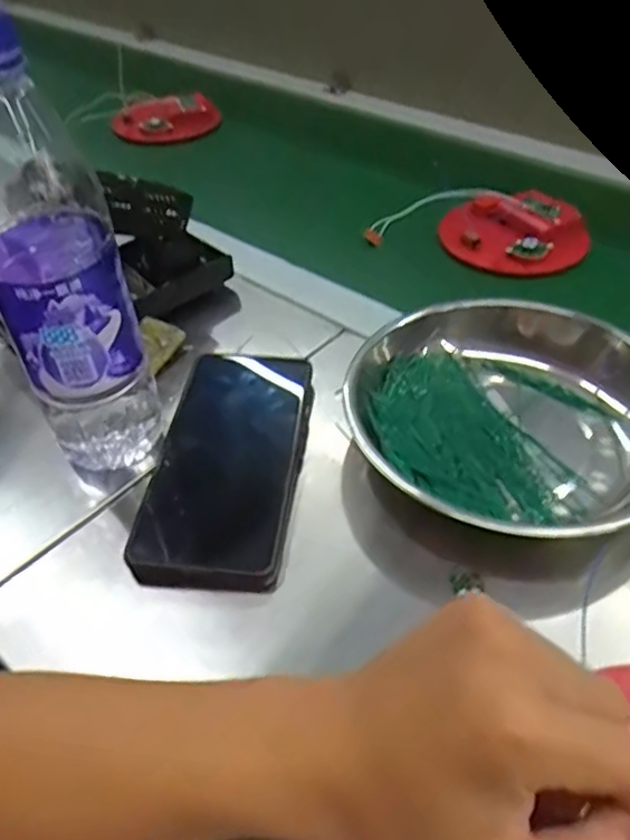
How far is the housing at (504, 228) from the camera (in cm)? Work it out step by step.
Endpoints: (438, 240), (587, 228)
True span ≈ 12.6 cm
Apparent span = √((587 − 438)² + (240 − 228)²) = 149 px
Focal length ≈ 680 px
Distance = focal length × true span / apparent span = 680 × 12.6 / 149 = 57.5 cm
